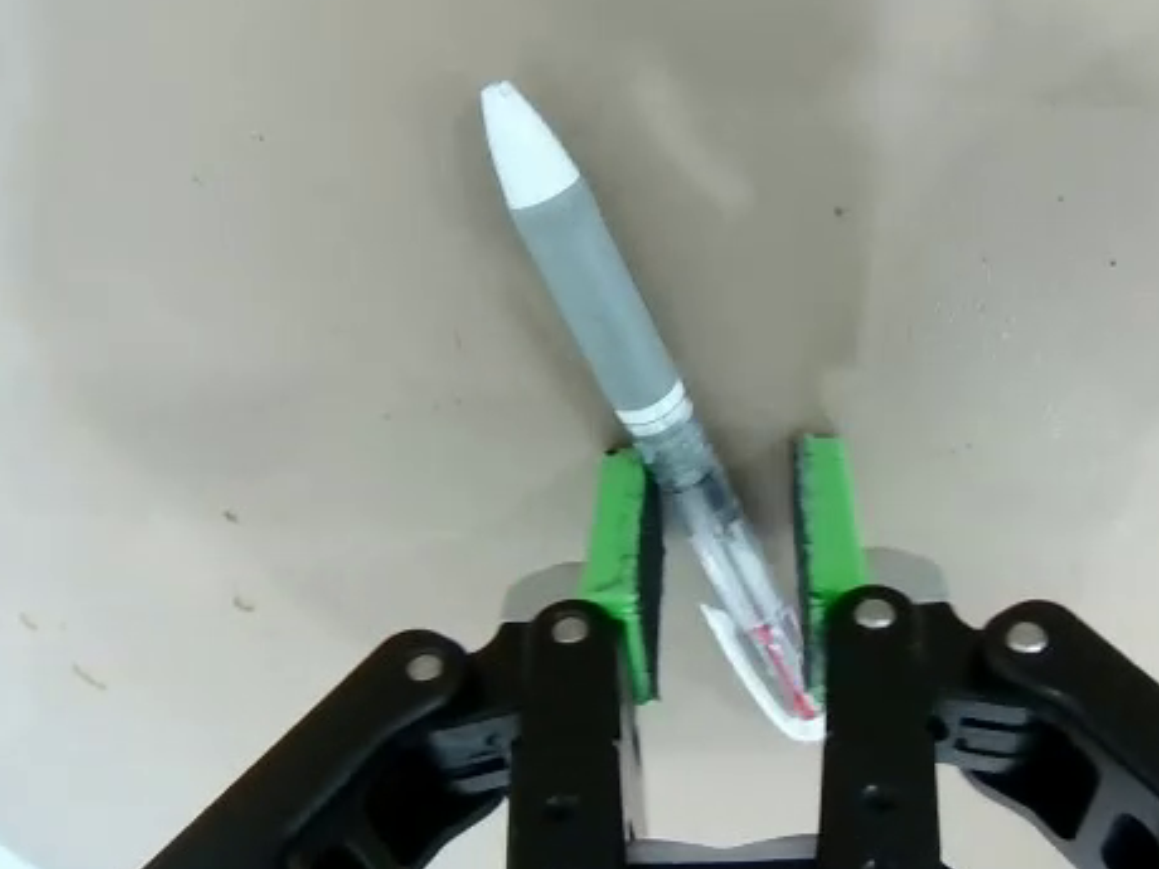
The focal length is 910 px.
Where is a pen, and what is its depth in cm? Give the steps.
Pixel: (553, 207)
Opposite edges: (626, 425), (687, 395)
Apparent size = √((687 − 626)² + (425 − 395)²) = 68 px
Physical size ≈ 1.0 cm
Depth = focal length × physical size ÷ apparent size = 910 × 1.0 ÷ 68 = 13.4 cm
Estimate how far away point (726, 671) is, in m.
0.178
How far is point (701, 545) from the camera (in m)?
0.153
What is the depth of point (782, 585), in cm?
16.5
